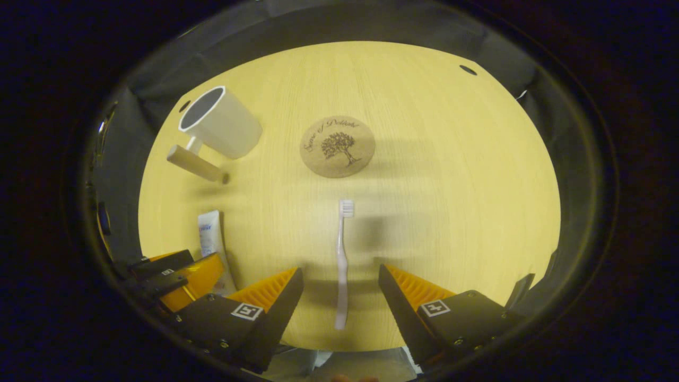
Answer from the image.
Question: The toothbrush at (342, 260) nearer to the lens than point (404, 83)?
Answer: Yep.

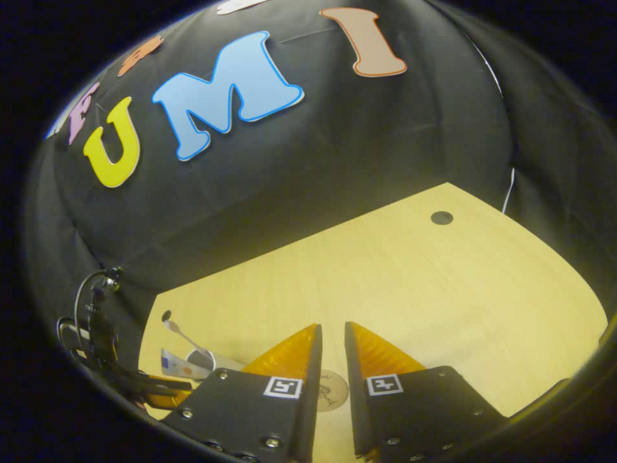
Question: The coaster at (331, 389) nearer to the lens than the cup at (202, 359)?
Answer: Yep.

